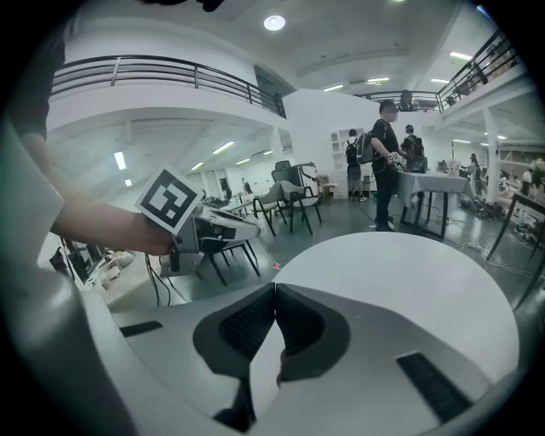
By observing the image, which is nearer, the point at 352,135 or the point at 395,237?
the point at 395,237

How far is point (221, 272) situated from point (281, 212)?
59.89 inches

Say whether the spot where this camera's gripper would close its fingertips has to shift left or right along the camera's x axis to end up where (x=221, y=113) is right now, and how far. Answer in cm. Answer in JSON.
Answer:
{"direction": "left", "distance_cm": 112.7}

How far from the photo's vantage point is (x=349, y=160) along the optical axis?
8.927 feet

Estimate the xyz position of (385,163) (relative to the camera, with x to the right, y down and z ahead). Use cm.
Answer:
(138.6, -71.8, 125.7)

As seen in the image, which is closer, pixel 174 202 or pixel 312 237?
pixel 174 202

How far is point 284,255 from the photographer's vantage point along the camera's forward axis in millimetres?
1558

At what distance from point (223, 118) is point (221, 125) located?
85.0 cm

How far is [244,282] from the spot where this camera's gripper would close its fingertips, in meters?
1.324

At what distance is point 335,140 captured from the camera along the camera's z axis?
3.415m

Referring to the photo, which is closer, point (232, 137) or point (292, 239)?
point (292, 239)

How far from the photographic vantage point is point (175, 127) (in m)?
2.260

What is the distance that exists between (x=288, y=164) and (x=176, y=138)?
10.674ft

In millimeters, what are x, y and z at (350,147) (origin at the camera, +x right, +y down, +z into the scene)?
(1795, -1729, 2600)

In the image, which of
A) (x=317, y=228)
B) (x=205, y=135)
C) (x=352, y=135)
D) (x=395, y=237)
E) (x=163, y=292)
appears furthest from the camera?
(x=205, y=135)

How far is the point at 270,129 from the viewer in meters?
3.628

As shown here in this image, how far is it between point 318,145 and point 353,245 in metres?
4.433

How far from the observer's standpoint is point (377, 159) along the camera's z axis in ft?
4.307

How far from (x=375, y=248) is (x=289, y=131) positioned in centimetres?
508.5

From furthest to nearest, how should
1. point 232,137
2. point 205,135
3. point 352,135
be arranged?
point 232,137, point 205,135, point 352,135

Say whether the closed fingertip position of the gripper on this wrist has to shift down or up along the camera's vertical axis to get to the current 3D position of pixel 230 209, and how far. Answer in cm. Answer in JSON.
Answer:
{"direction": "up", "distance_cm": 27.8}

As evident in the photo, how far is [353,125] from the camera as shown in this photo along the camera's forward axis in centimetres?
297.6

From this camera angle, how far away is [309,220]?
2454mm

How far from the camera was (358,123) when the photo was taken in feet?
9.416

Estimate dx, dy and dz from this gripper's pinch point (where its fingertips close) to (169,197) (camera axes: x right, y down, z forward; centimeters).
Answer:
(-12.0, -8.0, 2.1)

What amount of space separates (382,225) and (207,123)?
4.425 meters

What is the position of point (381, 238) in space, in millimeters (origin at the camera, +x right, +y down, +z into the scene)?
(316, 57, 321)
